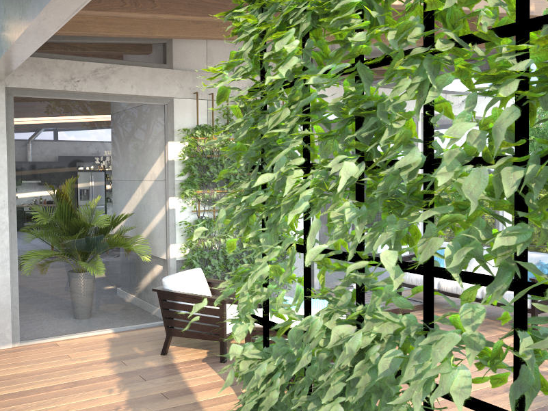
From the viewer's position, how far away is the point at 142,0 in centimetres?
537

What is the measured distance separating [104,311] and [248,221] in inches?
217

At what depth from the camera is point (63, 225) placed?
21.2 feet

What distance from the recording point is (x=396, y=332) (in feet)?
4.14

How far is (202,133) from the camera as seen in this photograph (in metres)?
6.95

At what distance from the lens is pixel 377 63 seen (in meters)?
1.27

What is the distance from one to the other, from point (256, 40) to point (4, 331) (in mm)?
5536

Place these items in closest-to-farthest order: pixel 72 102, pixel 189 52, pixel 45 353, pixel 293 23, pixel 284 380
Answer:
pixel 293 23
pixel 284 380
pixel 45 353
pixel 72 102
pixel 189 52

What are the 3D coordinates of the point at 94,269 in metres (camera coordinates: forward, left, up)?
(6.66, 1.98, -0.70)

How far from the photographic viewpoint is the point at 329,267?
53.6 inches

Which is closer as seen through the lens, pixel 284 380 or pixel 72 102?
pixel 284 380

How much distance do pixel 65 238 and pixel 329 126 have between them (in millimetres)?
5614

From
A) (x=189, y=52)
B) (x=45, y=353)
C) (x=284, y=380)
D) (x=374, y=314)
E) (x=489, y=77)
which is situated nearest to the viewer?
(x=489, y=77)

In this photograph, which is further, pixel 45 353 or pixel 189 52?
pixel 189 52

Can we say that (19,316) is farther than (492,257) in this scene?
Yes

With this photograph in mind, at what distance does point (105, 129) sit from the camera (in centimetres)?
667

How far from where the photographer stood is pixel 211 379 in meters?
5.17

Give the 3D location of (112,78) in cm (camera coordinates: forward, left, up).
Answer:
(664, 177, 139)

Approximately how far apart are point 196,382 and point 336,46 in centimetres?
510

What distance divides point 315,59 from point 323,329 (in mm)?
650

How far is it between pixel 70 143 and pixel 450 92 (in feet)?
19.3

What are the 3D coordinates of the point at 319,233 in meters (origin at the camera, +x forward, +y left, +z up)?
(8.29, -0.62, -0.38)

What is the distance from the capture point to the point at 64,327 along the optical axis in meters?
6.52
